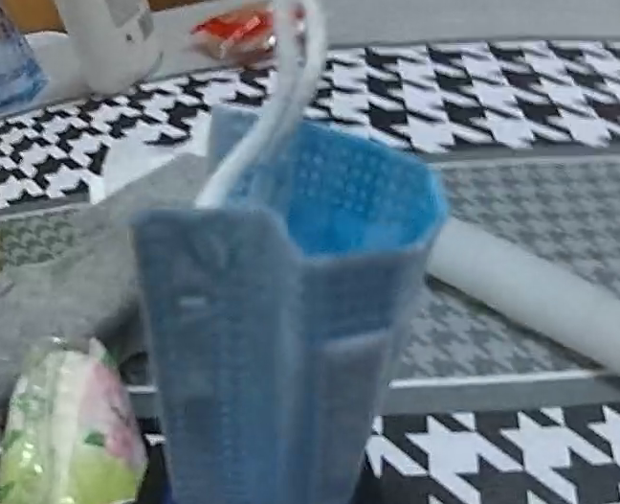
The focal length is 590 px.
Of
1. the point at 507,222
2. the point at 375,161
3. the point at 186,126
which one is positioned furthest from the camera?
the point at 186,126

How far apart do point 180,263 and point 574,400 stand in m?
0.121

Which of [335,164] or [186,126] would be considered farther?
[186,126]

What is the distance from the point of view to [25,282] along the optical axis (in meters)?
0.177

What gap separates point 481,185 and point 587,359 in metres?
0.086

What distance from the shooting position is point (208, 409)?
0.261ft

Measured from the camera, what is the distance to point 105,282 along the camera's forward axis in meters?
0.170

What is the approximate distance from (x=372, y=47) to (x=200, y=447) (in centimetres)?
29.2

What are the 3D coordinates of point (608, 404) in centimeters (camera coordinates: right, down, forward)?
(8.1, 3.9, 13.9)

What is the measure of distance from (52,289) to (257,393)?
11.9cm

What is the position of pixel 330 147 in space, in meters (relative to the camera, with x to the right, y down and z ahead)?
(0.003, -0.016, 0.090)

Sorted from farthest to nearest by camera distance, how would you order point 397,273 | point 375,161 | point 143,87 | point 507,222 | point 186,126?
point 143,87
point 186,126
point 507,222
point 375,161
point 397,273

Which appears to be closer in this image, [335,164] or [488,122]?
[335,164]

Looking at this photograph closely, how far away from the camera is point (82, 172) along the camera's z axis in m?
0.282

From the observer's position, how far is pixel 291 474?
0.283 ft

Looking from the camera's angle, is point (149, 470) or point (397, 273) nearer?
point (397, 273)

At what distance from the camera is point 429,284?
183 mm

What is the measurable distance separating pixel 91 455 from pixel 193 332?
0.068 metres

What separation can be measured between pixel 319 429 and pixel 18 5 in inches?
62.52

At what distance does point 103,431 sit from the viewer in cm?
12.6

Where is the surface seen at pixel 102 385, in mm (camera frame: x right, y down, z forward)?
(-51, 32, 135)

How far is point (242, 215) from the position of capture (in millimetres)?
62

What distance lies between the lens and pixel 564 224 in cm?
19.3
